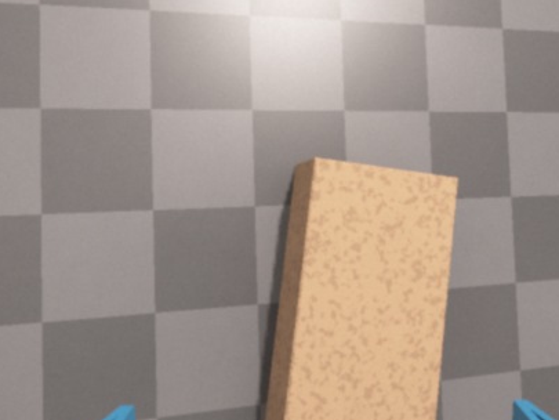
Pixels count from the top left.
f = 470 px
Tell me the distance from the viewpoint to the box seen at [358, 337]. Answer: 182 mm.
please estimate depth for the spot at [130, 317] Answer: 209 mm.
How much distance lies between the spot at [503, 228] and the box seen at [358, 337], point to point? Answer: 107 mm.
